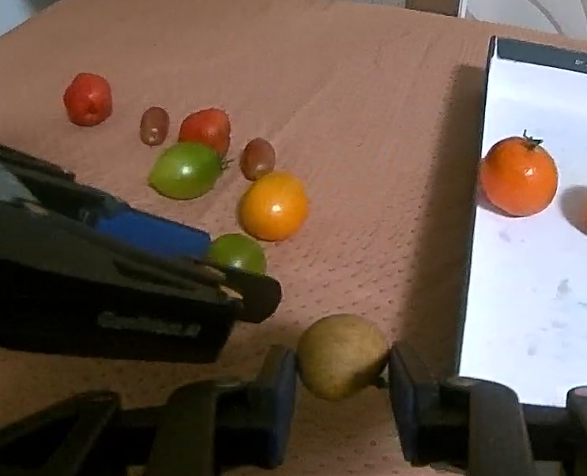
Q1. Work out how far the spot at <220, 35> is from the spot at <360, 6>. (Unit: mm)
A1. 145 mm.

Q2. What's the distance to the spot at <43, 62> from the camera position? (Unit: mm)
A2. 452 mm.

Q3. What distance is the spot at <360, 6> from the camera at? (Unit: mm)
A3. 530 mm.

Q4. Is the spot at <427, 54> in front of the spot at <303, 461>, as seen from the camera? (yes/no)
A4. No.

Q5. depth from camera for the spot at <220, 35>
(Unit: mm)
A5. 477 mm.

